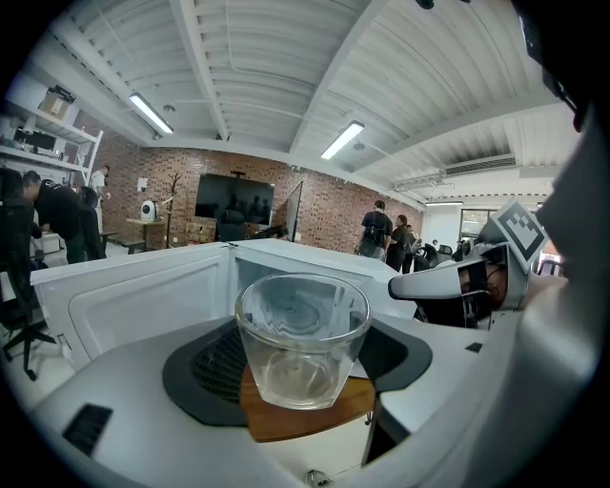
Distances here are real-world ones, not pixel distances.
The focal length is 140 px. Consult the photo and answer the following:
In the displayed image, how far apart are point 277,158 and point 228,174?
1160 millimetres

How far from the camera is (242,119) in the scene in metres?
2.157

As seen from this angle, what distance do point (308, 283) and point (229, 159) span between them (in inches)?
139.45

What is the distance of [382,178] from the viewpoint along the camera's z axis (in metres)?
3.735

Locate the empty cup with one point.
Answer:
(303, 338)

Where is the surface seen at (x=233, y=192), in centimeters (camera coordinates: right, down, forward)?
(-111.8, -78.5, 209.5)

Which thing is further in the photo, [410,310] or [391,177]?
[391,177]

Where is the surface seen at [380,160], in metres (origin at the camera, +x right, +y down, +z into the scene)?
(1.674, -1.736, 2.628)

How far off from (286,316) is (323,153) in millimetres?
3001

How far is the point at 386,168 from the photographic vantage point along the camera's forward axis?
3.138 meters

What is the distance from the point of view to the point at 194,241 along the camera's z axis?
236.7cm

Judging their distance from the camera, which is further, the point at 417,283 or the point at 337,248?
the point at 337,248

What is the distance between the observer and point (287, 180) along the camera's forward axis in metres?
3.115

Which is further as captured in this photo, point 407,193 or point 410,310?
point 407,193

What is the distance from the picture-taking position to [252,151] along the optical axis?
280.3 centimetres

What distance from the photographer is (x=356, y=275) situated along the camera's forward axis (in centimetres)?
27.3

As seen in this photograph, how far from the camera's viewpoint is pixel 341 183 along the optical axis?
3.533 m

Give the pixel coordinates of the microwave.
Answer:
(143,292)

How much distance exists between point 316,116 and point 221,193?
202.1 centimetres
